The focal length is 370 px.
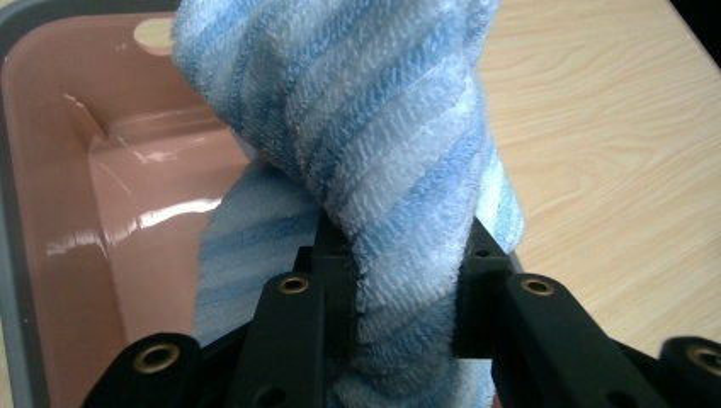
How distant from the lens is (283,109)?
0.087m

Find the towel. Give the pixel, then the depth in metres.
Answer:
(400, 186), 0.076 metres

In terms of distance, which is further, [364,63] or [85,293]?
[85,293]

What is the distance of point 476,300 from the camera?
0.253 ft

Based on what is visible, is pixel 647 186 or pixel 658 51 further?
pixel 658 51

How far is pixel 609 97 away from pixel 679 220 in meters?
0.142

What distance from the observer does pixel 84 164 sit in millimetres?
209

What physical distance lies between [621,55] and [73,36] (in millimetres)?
516

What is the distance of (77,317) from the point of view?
5.96 inches

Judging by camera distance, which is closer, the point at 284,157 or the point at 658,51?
the point at 284,157

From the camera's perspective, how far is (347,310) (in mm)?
78

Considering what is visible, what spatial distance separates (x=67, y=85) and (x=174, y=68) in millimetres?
52

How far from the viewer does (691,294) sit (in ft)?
1.083

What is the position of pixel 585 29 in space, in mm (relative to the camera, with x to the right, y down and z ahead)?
(259, -201, 421)

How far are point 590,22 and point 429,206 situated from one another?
0.485 m

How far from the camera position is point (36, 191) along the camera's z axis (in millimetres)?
149

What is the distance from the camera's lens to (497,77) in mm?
351

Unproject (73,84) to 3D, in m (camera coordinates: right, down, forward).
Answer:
(-0.147, -0.062, 0.188)
